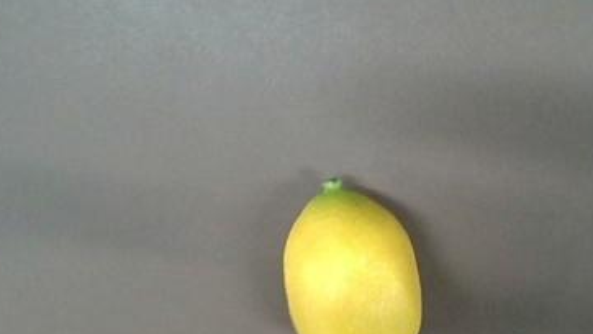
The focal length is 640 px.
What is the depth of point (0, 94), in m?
0.32
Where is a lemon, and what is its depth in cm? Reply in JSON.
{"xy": [351, 272], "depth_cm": 27.2}
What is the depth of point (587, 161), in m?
0.31
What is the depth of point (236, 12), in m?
0.30
